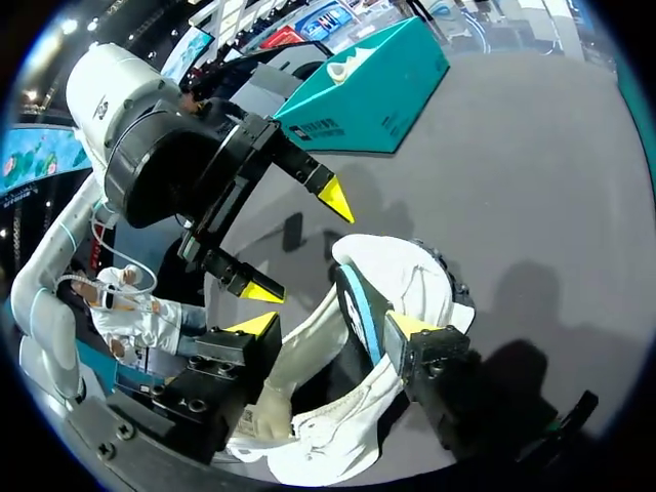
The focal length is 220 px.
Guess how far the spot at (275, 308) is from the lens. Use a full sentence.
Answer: The camera is separated from the spot at (275, 308) by 351 millimeters.
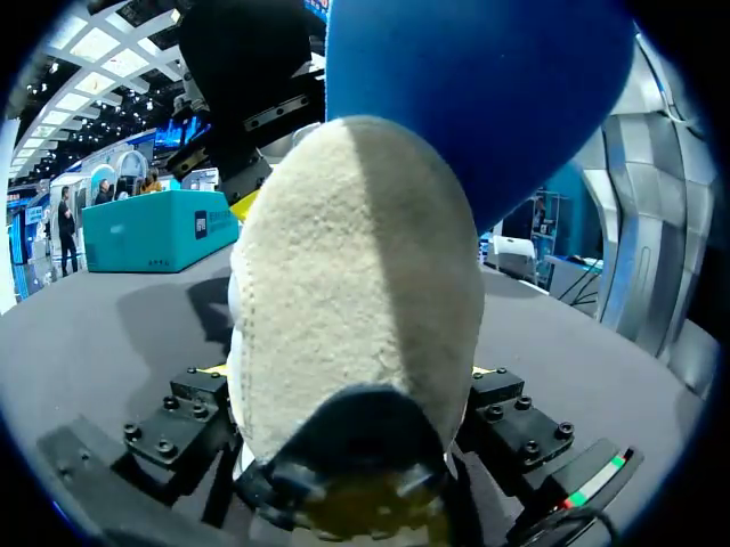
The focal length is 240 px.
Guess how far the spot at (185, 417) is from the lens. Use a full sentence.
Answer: The camera is separated from the spot at (185, 417) by 53 millimeters.
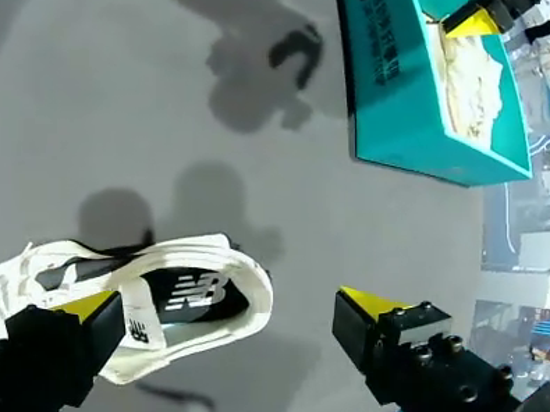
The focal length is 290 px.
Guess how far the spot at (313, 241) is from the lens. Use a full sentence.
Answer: The camera is separated from the spot at (313, 241) by 333 millimeters.
